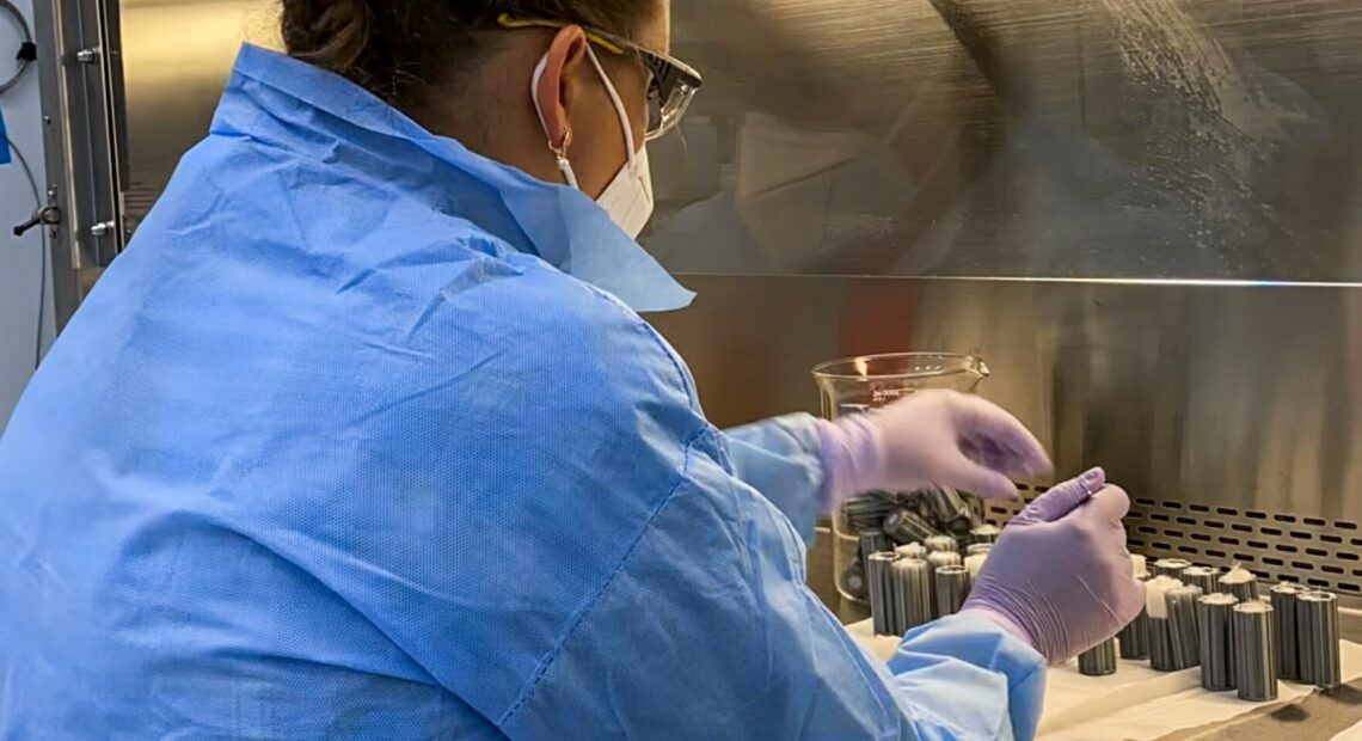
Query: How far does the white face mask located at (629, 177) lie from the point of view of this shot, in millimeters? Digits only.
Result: 1334
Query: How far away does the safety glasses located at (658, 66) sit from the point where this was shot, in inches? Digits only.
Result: 51
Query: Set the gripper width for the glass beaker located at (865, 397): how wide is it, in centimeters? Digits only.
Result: 14
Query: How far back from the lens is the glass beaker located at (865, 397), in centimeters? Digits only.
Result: 189
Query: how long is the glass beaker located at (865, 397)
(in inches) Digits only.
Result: 9
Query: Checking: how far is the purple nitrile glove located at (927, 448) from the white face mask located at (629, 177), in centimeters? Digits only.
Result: 35
